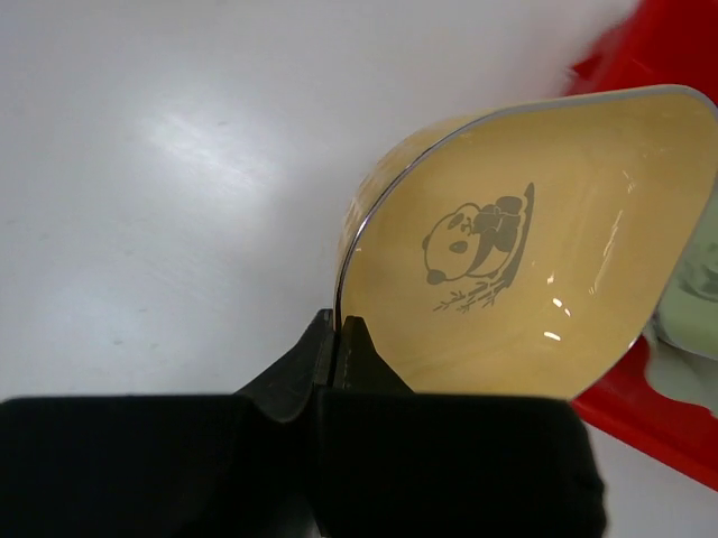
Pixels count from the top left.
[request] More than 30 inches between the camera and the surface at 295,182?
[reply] No.
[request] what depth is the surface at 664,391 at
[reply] About 12.9 inches.
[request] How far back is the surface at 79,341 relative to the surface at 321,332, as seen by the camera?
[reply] About 8.0 inches.
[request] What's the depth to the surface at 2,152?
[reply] About 11.8 inches.
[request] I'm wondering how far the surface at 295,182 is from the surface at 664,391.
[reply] About 12.5 inches.
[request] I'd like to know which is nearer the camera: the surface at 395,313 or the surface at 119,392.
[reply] The surface at 395,313.
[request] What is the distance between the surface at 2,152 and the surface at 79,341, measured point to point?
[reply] About 5.5 inches.
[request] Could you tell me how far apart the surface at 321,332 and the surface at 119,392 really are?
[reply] About 11.3 inches.
